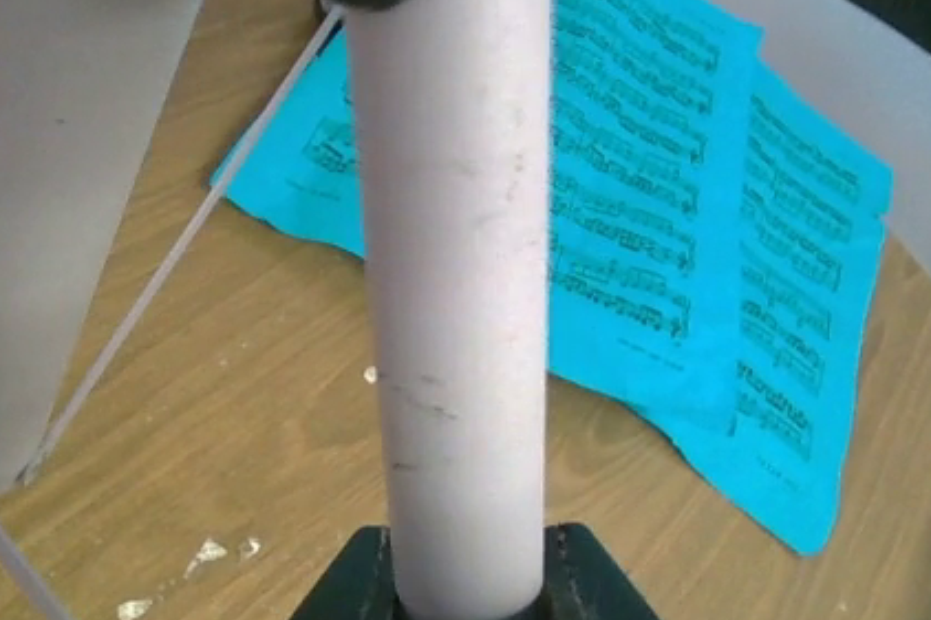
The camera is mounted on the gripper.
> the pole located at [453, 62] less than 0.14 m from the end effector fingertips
yep
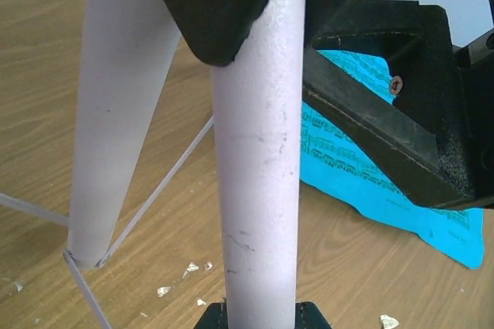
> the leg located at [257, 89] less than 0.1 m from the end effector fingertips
yep
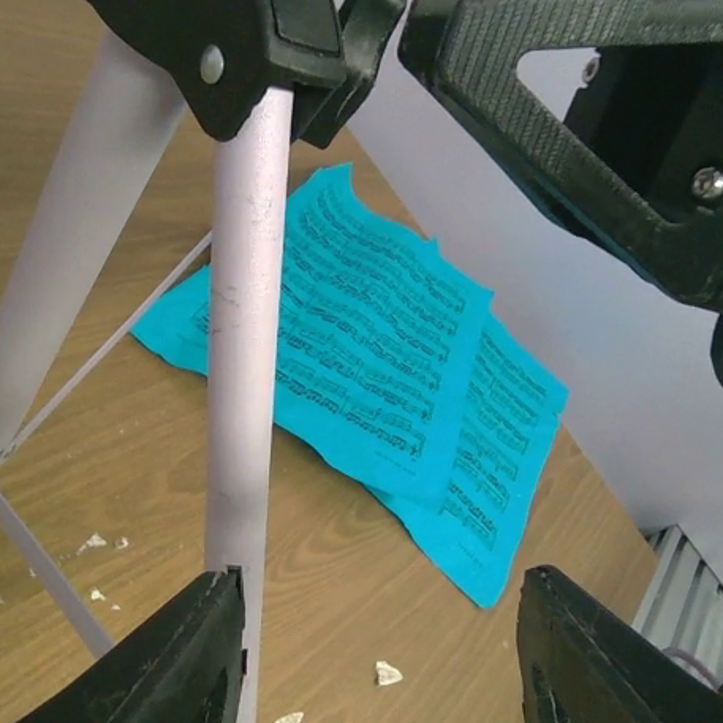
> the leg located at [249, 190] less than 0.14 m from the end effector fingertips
yep
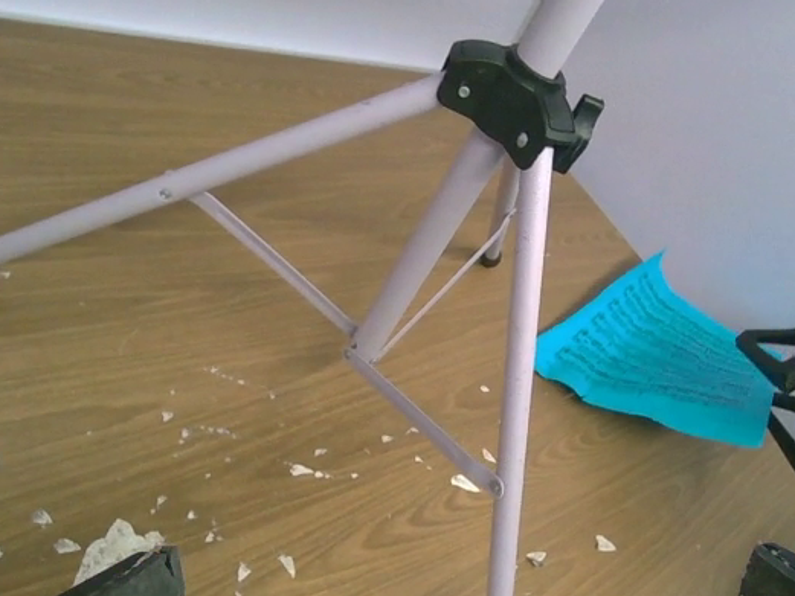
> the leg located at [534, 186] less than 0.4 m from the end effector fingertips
yep
